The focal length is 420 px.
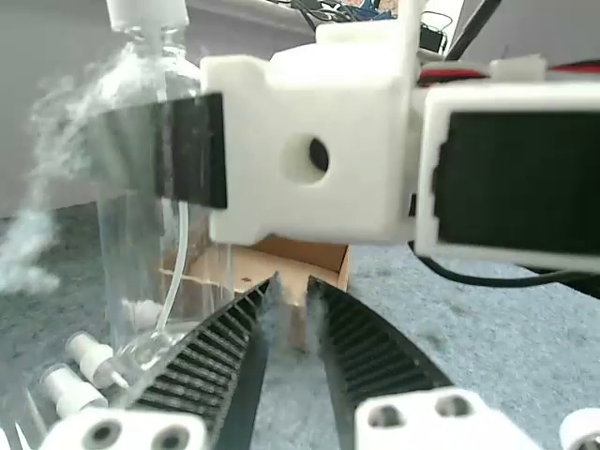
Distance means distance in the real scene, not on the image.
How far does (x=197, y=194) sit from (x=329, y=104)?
0.04 meters

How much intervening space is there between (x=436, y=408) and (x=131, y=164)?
8.1cm

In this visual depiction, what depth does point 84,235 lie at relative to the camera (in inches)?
17.73

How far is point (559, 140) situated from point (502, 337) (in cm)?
40.8

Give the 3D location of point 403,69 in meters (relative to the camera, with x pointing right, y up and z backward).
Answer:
(0.020, 0.029, -0.080)

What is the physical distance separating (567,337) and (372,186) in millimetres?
473

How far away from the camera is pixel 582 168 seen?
0.07 meters

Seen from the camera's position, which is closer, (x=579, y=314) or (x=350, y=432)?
(x=350, y=432)

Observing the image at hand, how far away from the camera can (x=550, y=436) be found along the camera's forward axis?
312 mm

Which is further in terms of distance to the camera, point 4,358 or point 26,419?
point 4,358

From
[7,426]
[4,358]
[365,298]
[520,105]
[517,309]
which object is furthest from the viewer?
[517,309]

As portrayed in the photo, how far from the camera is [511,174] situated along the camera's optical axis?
0.241 feet

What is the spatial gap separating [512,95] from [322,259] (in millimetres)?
402

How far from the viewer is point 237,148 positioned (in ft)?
0.29

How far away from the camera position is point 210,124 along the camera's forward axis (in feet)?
0.29

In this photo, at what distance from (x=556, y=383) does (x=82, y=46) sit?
56.8 cm

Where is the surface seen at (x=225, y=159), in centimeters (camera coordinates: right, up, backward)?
(-1.6, 1.4, -9.0)

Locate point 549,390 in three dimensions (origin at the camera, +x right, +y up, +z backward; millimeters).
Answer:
(214, -143, -363)

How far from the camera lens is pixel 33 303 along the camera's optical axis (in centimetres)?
34.0

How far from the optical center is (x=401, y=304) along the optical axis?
1.459 feet

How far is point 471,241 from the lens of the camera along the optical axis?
7.8 cm

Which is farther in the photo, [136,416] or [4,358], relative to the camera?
[4,358]

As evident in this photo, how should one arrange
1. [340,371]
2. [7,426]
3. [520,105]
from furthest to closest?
[7,426] → [340,371] → [520,105]
